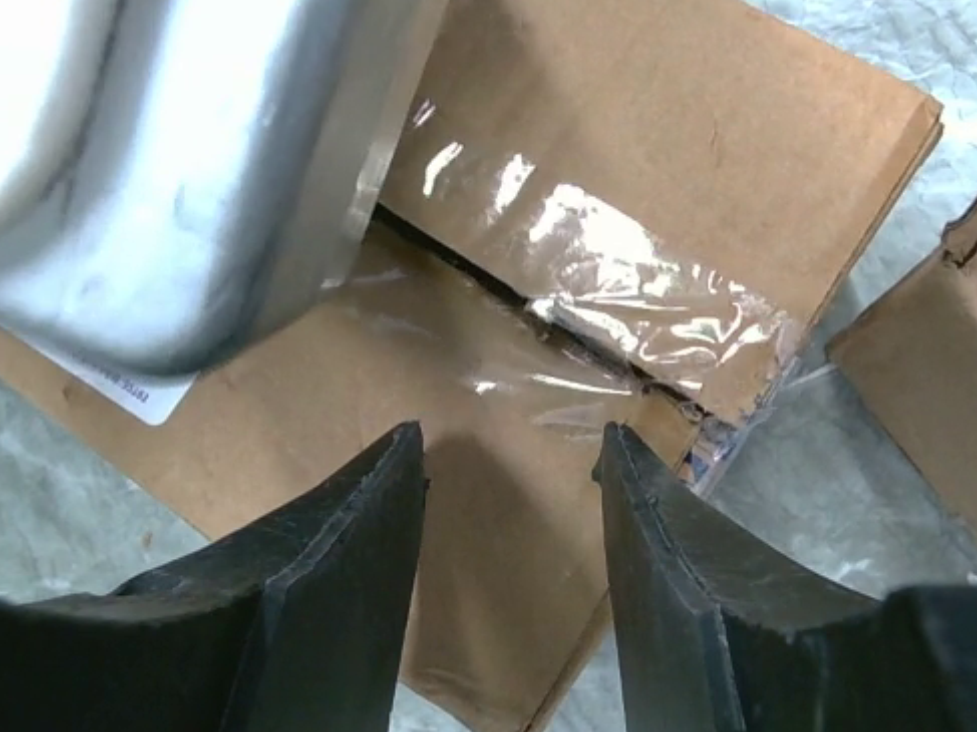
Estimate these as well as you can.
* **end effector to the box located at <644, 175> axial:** 1.6 inches
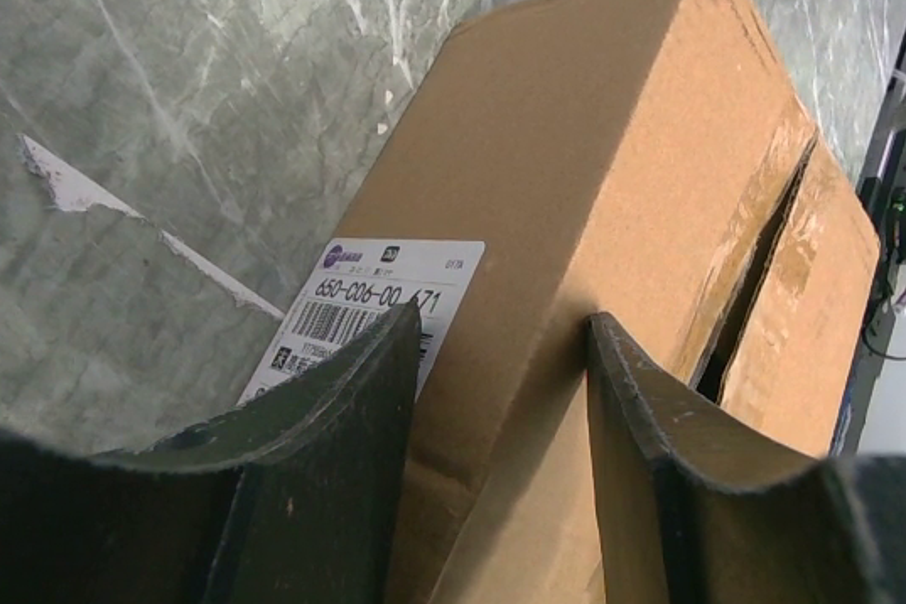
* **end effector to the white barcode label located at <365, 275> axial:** 1.2 inches
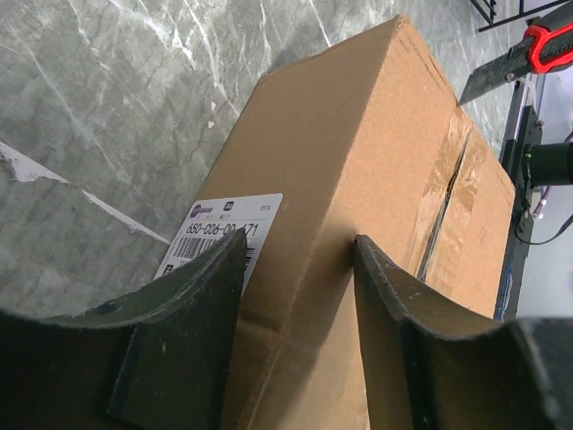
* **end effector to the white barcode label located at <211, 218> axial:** 1.2 inches
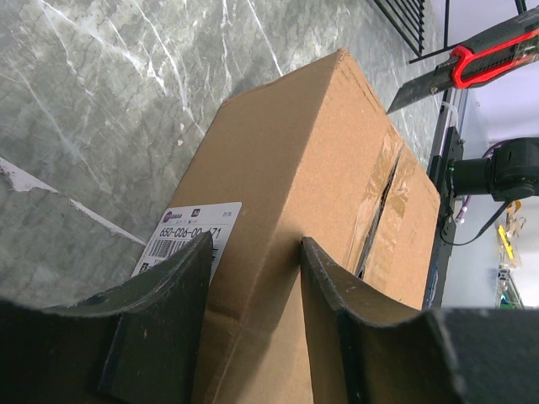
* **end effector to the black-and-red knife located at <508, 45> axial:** 4.7 inches
